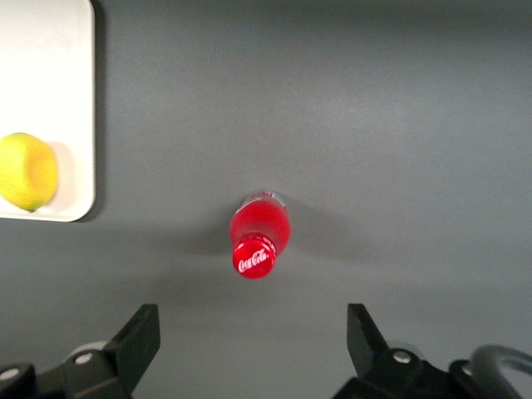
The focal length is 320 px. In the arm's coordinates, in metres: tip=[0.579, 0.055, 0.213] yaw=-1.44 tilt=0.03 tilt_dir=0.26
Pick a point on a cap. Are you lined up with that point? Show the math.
Cap: at (253, 255)
Spot straight below the gripper: (254, 277)
Offset right in the picture ≈ 0.000 m
Offset up in the picture ≈ 0.014 m
Picture right, in the arm's axes = (cos(yaw), sin(yaw)) = (cos(-1.44), sin(-1.44)) = (0.130, -0.991)
Picture up, in the arm's axes = (-sin(yaw), cos(yaw)) = (0.991, 0.130)
Move = offset right * picture right + offset up * picture up = 0.000 * (0.130, -0.991) + 0.014 * (0.991, 0.130) = (0.014, 0.002) m
New position = tip + move = (0.579, 0.055) + (0.014, 0.002) = (0.593, 0.057) m
Length of the move = sqrt(0.014^2 + 0.002^2) = 0.014 m
Lined up (within 0.02 m)? 0.014 < 0.02, so yes
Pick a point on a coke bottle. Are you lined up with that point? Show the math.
Coke bottle: at (261, 241)
Spot straight below the gripper: (254, 277)
Offset right in the picture ≈ 0.005 m
Offset up in the picture ≈ 0.022 m
Picture right, in the arm's axes = (cos(yaw), sin(yaw)) = (cos(-1.44), sin(-1.44)) = (0.130, -0.991)
Picture up, in the arm's axes = (-sin(yaw), cos(yaw)) = (0.991, 0.130)
Move = offset right * picture right + offset up * picture up = 0.005 * (0.130, -0.991) + 0.022 * (0.991, 0.130) = (0.022, -0.002) m
New position = tip + move = (0.579, 0.055) + (0.022, -0.002) = (0.601, 0.053) m
Length of the move = sqrt(0.022^2 + (-0.002)^2) = 0.022 m
Lined up (within 0.02 m)? 0.022 >= 0.02, so no
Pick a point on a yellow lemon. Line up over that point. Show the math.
Yellow lemon: at (28, 164)
Spot straight below the gripper: (254, 277)
Offset right in the picture ≈ -0.235 m
Offset up in the picture ≈ 0.077 m
Picture right, in the arm's axes = (cos(yaw), sin(yaw)) = (cos(-1.44), sin(-1.44)) = (0.130, -0.991)
Picture up, in the arm's axes = (-sin(yaw), cos(yaw)) = (0.991, 0.130)
Move = offset right * picture right + offset up * picture up = -0.235 * (0.130, -0.991) + 0.077 * (0.991, 0.130) = (0.046, 0.243) m
New position = tip + move = (0.579, 0.055) + (0.046, 0.243) = (0.625, 0.298) m
Length of the move = sqrt(0.046^2 + 0.243^2) = 0.247 m
Lined up before the move (within 0.02 m)? 0.247 >= 0.02, so no
